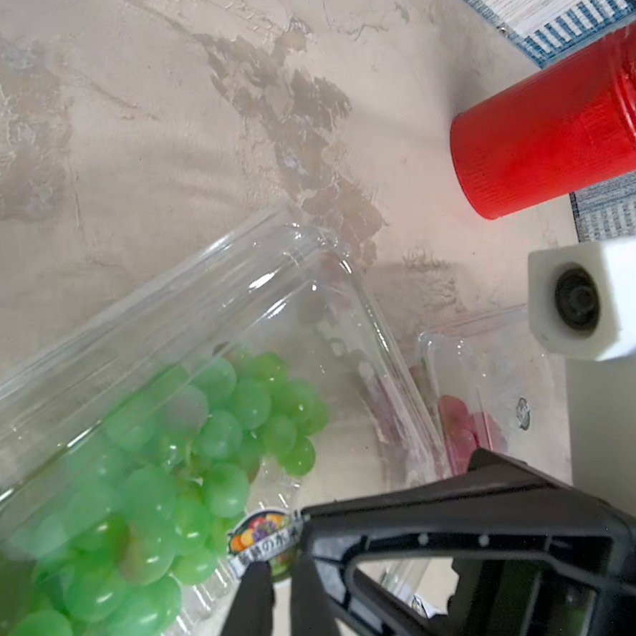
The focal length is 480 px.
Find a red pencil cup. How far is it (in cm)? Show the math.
Position in the image: (574, 126)
Edge pixels: (538, 72), (579, 188)
Size in pixels = √((579 - 538)² + (188 - 72)²) = 123 px
Actual size ≈ 9.9 cm
Depth = focal length · actual size / size in pixels = 480 · 9.9 / 123 = 38.6 cm
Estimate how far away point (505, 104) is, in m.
0.427
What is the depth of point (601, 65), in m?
0.362
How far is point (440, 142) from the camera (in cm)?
44.8
